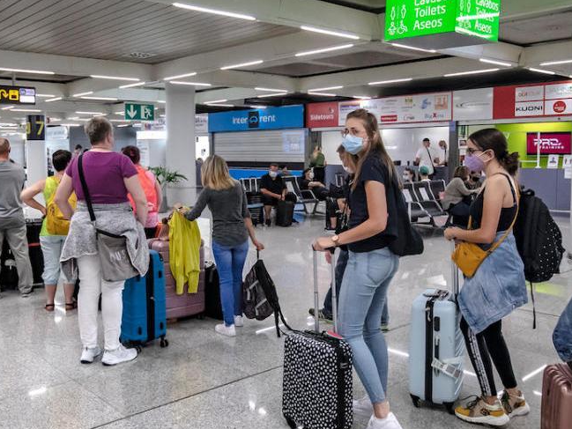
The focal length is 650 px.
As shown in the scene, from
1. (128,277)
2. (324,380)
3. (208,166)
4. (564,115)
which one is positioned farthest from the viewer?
(564,115)

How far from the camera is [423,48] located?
7.73m

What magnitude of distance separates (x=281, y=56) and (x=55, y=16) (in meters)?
4.05

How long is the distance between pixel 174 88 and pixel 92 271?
13477 millimetres

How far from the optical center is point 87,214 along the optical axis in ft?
14.2

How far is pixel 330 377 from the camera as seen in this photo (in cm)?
312

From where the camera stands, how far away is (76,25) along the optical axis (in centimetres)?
1086

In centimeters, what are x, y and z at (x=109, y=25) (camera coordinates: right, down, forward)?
(-292, -313, 1087)

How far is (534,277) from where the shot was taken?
3.46 metres

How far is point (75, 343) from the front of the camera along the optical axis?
16.4ft

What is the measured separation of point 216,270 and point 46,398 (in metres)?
2.06

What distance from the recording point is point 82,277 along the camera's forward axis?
4365mm

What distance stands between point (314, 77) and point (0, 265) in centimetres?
1303

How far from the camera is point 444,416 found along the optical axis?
3531 mm

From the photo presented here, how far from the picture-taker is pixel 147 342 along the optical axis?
498 cm

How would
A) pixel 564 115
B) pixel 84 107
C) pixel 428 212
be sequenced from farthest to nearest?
pixel 84 107 > pixel 564 115 > pixel 428 212

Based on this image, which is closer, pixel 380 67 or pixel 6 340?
pixel 6 340

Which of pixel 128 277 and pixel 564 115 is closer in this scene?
pixel 128 277

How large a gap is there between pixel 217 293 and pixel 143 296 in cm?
96

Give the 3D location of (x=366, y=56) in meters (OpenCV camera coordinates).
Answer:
(1.84, -3.60, 14.92)

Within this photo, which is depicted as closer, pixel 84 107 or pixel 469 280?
pixel 469 280

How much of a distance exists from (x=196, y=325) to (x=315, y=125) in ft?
56.2

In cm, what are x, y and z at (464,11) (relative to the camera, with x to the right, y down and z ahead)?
(177, -202, 648)
